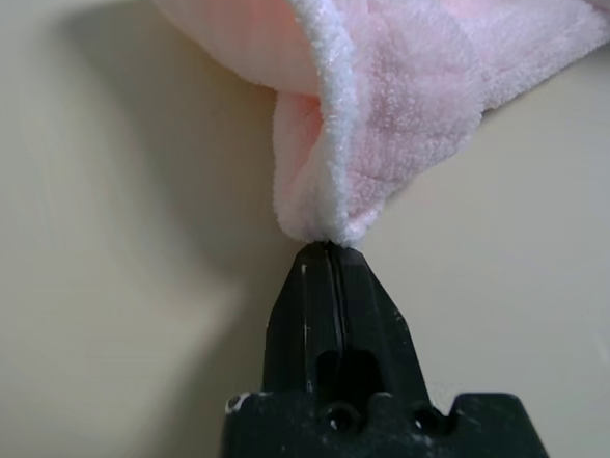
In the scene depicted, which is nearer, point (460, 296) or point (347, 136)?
point (347, 136)

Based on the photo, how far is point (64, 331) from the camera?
0.334 ft

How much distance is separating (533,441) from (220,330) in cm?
7.5

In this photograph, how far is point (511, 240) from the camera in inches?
5.01

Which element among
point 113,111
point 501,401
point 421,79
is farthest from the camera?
point 113,111

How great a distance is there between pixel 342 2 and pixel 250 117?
5.8cm

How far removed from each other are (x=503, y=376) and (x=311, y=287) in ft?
0.211

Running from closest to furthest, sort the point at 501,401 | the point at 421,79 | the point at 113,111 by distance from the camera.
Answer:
1. the point at 501,401
2. the point at 421,79
3. the point at 113,111

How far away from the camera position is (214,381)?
104 mm

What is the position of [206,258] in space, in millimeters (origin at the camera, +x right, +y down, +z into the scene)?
(-28, 8, 115)

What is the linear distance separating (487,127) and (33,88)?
147 millimetres

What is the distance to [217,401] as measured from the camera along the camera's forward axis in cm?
10.3

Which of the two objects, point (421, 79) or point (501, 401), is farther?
point (421, 79)

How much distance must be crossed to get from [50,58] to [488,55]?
0.143 metres

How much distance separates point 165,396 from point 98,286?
34 millimetres

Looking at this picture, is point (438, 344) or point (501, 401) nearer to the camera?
point (501, 401)

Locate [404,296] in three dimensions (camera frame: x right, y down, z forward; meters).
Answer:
(0.028, 0.020, 0.118)

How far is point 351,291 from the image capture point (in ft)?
0.295

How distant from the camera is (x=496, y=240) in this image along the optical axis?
0.127m

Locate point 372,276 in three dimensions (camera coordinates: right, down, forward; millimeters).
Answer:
(16, 11, 96)

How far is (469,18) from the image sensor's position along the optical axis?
14.3cm

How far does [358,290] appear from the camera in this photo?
0.091 metres

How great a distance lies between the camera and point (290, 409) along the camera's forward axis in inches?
2.37
